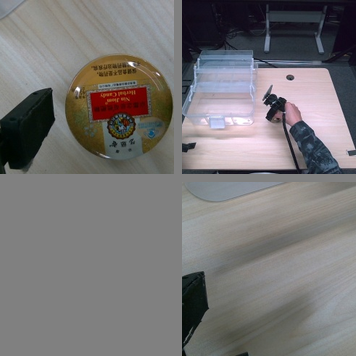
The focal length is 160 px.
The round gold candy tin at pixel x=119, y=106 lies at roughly ten centimetres from the camera.
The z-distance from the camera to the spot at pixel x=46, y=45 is twelve centimetres.
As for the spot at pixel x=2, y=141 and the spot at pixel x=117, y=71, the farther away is the spot at pixel x=117, y=71.
